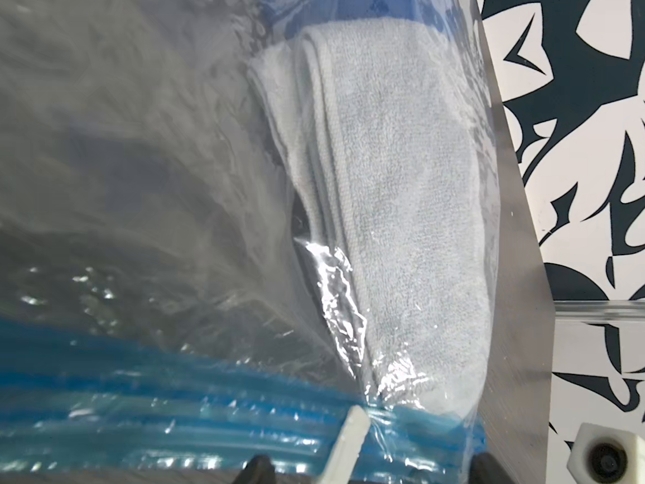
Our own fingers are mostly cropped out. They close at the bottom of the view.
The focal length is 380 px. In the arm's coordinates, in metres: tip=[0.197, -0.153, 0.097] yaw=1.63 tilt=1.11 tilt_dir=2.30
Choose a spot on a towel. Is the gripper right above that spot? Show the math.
Towel: at (372, 102)
Where the gripper would land: (175, 426)
Offset right in the image ≈ 0.053 m
Offset up in the image ≈ 0.128 m
Image right, in the arm's axes = (cos(yaw), sin(yaw)) = (cos(1.63), sin(1.63)) = (-0.059, 0.998)
Image up, in the arm's axes = (-sin(yaw), cos(yaw)) = (-0.998, -0.059)
Move = offset right × image right + offset up × image up = 0.053 × (-0.059, 0.998) + 0.128 × (-0.998, -0.059) = (-0.131, 0.045) m
Goal = tip + move = (0.197, -0.153) + (-0.131, 0.045) = (0.066, -0.108) m
Distance to move = √((-0.131)² + 0.045²) = 0.139 m
Lined up (within 0.02 m)? 0.139 ≥ 0.02, so no
